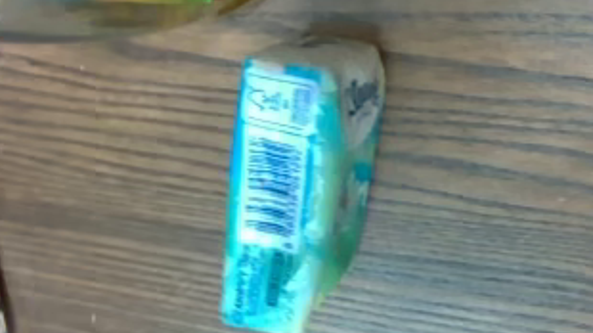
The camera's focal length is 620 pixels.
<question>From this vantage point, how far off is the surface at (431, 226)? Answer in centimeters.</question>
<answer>Maybe 19.8 cm.</answer>
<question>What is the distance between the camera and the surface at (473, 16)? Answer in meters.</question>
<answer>The depth is 0.177 m.</answer>
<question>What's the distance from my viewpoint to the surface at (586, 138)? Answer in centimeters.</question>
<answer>Close to 17.8 cm.</answer>
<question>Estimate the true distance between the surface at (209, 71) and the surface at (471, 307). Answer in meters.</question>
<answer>That's roughly 0.116 m.</answer>
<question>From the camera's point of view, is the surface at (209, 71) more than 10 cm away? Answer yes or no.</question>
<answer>Yes</answer>
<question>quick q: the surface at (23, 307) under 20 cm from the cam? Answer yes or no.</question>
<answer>No</answer>
